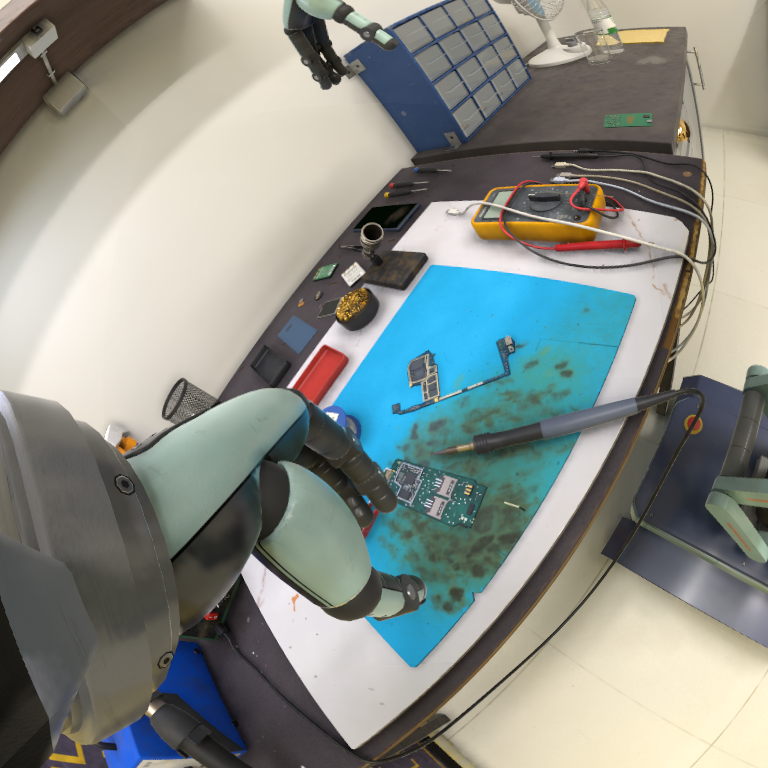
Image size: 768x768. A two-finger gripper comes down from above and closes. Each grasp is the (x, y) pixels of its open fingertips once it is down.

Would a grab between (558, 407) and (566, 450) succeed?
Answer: Yes

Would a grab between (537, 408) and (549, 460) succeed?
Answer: Yes

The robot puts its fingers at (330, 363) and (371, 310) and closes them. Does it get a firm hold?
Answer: No

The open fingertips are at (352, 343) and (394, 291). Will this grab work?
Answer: No

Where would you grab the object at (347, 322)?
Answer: [[339, 334], [382, 290]]

